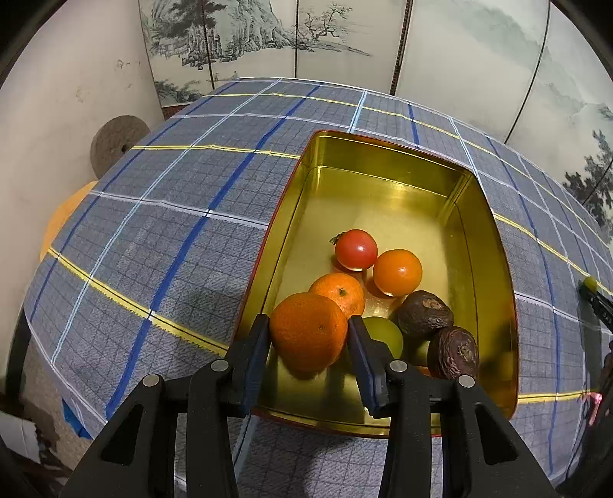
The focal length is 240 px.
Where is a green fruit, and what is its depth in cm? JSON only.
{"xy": [385, 334], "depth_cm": 12.5}
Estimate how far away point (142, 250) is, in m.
0.187
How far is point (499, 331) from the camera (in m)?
0.125
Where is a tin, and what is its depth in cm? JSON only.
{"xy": [494, 245], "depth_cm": 15.3}
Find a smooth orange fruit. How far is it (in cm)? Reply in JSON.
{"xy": [397, 272], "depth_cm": 15.0}
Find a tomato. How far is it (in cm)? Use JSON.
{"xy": [356, 248], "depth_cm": 16.3}
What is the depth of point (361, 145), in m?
0.212
